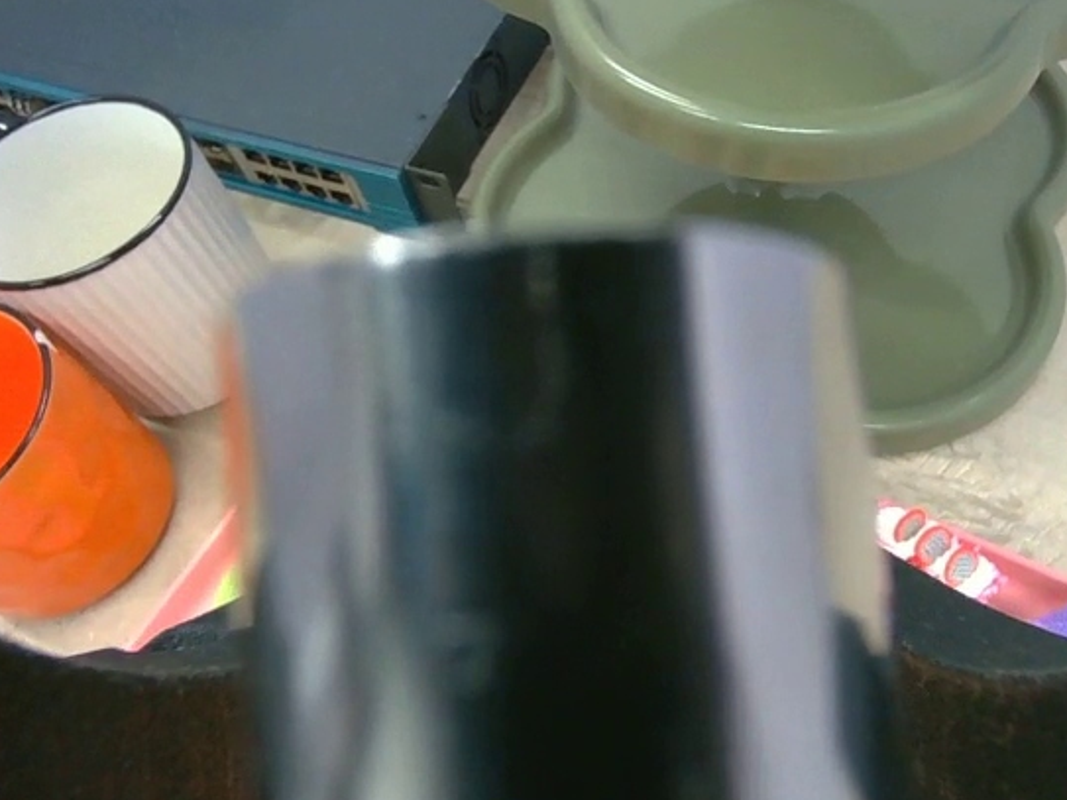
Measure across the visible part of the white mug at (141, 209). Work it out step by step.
Real size ≈ 7.8 cm
Edges: (51, 330), (192, 143)
Apparent size = √((192 - 51)² + (330 - 143)²) = 234 px
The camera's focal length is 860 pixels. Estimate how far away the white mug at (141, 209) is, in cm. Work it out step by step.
Distance = focal length · real size / apparent size = 860 · 7.8 / 234 = 28.7 cm
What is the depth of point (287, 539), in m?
0.086
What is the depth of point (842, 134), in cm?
20.9
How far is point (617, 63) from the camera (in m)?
0.226
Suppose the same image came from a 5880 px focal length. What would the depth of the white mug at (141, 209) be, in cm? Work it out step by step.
Distance = focal length · real size / apparent size = 5880 · 7.8 / 234 = 196.0 cm
